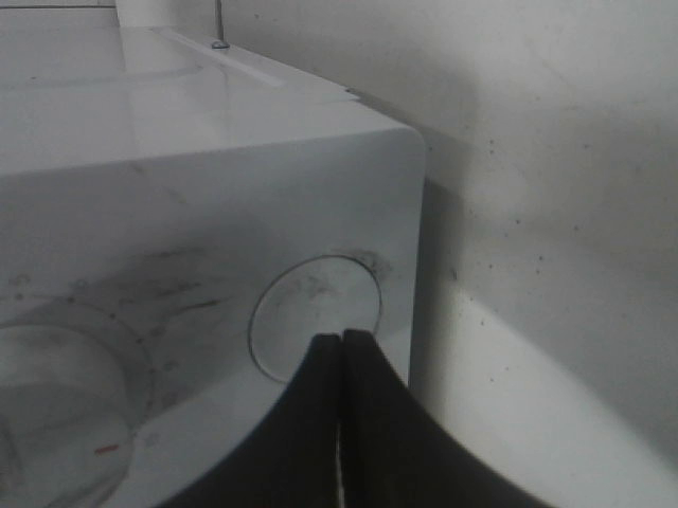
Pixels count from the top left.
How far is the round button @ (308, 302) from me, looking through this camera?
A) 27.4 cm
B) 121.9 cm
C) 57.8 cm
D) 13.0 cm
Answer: D) 13.0 cm
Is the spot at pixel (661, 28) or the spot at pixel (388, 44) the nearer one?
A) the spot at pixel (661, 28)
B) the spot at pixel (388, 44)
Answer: A) the spot at pixel (661, 28)
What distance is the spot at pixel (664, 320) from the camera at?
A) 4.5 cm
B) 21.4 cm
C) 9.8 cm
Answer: C) 9.8 cm
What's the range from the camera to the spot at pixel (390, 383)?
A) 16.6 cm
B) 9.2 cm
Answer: B) 9.2 cm
